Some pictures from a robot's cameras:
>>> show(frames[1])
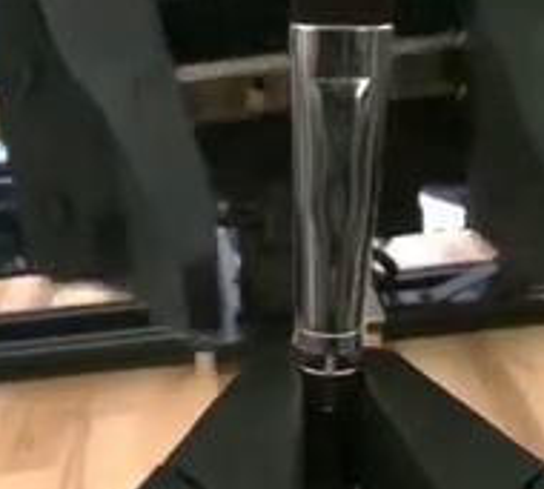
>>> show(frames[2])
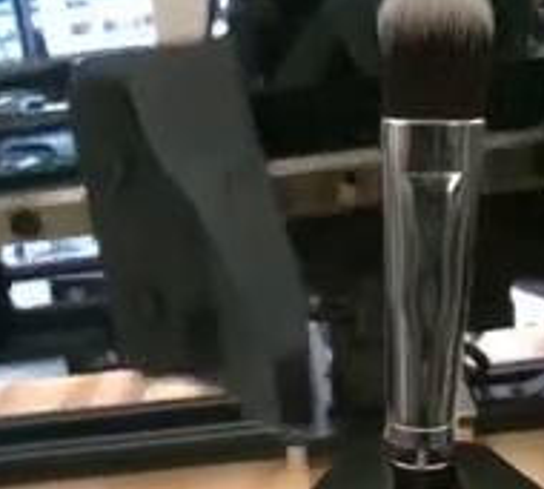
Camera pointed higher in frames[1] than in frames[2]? no
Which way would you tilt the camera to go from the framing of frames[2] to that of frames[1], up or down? down
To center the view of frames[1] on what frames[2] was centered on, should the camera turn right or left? left
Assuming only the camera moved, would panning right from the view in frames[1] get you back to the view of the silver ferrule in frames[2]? no
